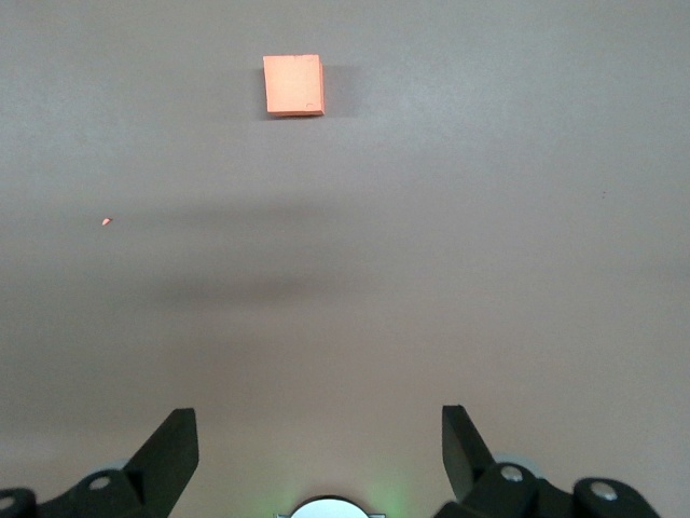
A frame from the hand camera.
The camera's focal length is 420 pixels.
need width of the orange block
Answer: ~6 centimeters
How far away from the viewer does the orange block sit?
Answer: ~48 centimeters
